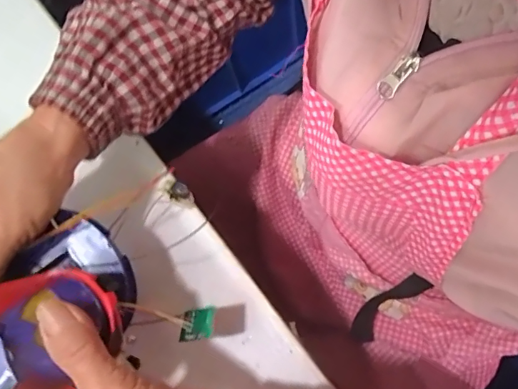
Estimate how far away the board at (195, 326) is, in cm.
29.8
